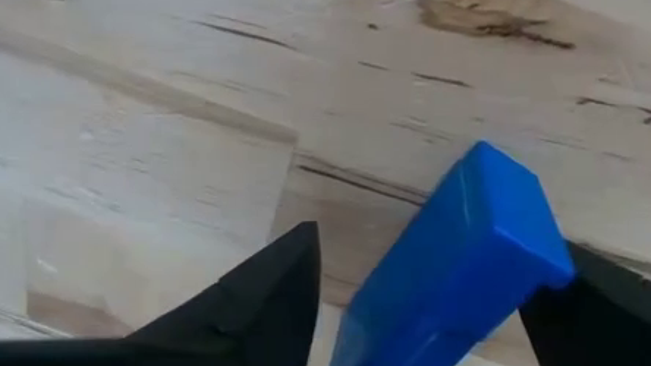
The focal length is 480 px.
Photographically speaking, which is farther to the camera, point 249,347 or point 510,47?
point 510,47

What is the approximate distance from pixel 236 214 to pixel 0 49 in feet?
0.199

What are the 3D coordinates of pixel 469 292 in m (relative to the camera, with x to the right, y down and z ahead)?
(0.023, 0.018, 0.075)

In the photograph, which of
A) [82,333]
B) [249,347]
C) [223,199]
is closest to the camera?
[249,347]

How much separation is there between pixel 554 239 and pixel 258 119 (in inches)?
2.47

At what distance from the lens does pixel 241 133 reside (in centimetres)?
10.5

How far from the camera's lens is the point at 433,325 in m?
0.080

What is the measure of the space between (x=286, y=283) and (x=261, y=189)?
0.119ft

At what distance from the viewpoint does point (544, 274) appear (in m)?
0.071

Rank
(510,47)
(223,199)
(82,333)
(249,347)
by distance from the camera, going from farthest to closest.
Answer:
(82,333) > (223,199) > (510,47) > (249,347)

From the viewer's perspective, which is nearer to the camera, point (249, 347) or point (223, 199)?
point (249, 347)

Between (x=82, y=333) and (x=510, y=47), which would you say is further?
(x=82, y=333)

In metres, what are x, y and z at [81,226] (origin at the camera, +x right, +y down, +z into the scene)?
(-0.060, 0.010, 0.125)

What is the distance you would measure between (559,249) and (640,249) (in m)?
0.039

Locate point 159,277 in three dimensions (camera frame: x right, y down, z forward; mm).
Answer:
(-42, 24, 128)

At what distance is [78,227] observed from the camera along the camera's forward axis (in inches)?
4.94

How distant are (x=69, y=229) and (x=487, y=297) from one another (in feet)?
0.339

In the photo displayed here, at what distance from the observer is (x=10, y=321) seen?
0.146m

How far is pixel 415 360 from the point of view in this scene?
0.280 feet

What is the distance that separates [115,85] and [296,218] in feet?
0.159

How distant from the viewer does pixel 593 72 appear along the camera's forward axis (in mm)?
83

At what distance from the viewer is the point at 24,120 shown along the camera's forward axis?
114mm

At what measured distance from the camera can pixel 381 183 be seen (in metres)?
0.103
